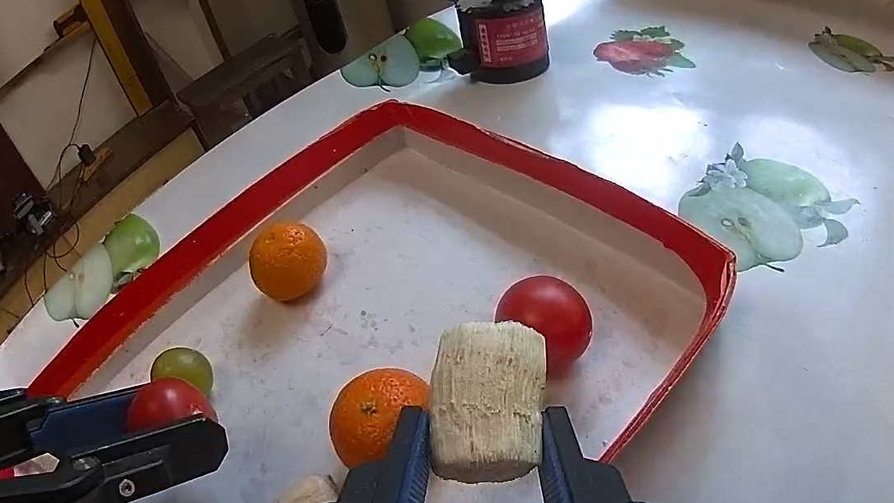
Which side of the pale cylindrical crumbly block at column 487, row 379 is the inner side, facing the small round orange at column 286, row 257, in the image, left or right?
Left
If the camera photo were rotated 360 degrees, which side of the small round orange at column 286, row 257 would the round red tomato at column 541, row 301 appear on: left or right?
Right
